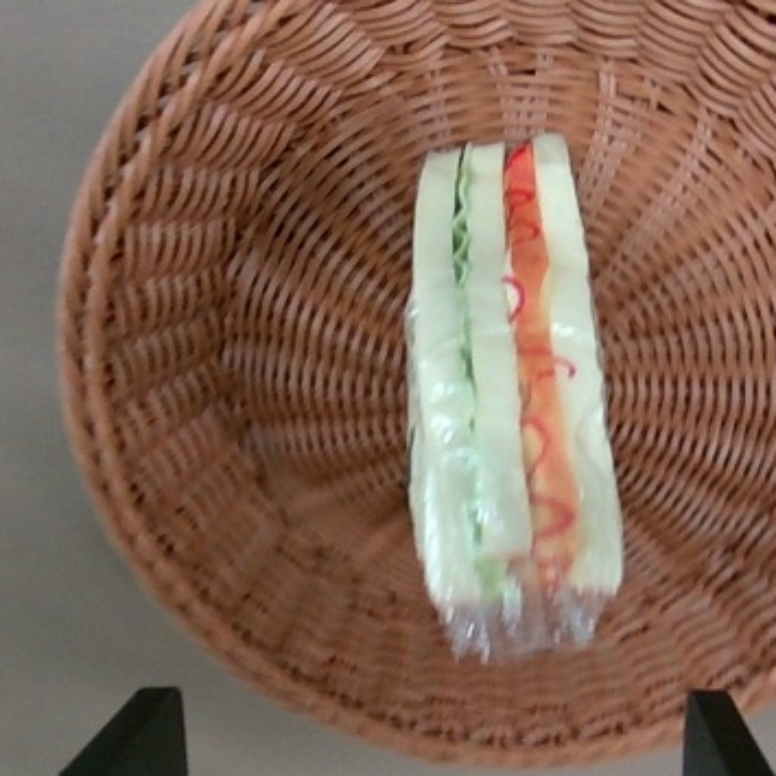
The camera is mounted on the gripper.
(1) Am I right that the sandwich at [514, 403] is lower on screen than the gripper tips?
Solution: No.
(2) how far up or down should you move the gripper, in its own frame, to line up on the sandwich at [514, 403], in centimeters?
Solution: up: 4.9
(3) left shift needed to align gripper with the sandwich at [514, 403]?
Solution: No.
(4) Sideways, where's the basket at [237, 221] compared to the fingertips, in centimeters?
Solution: left: 7.9
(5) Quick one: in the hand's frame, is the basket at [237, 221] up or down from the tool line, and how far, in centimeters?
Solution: up: 10.2
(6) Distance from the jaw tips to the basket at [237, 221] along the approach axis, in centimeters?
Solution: 14.8
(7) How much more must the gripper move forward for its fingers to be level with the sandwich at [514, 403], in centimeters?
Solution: 6.6
